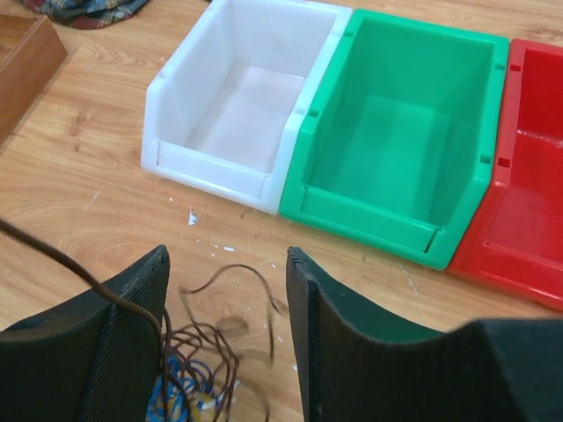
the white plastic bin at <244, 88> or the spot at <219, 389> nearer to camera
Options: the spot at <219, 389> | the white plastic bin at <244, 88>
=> the spot at <219, 389>
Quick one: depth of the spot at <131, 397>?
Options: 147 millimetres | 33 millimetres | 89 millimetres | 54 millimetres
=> 89 millimetres
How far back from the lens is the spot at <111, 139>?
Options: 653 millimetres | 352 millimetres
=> 352 millimetres
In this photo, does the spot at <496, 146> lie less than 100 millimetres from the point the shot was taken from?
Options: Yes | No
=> No
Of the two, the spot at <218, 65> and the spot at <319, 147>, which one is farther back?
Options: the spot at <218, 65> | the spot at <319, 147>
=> the spot at <218, 65>
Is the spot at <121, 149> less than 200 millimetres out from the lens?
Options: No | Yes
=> No
